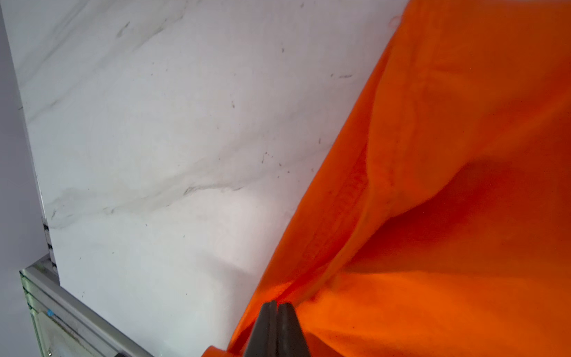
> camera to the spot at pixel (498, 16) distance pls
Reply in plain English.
Approximately 7.6 centimeters.
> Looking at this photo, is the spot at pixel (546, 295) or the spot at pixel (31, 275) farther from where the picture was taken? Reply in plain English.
My answer is the spot at pixel (31, 275).
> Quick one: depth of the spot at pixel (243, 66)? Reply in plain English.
The camera is 12.3 centimeters from the spot at pixel (243, 66).
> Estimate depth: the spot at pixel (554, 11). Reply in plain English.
7.2 centimeters.
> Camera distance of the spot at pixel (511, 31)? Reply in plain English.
About 7.4 centimeters.
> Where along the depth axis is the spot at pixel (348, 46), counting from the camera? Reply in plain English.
About 10.2 centimeters.
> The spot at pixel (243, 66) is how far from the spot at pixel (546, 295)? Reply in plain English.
15.3 centimeters
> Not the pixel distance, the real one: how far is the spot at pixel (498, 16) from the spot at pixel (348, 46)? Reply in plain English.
About 4.8 centimeters.
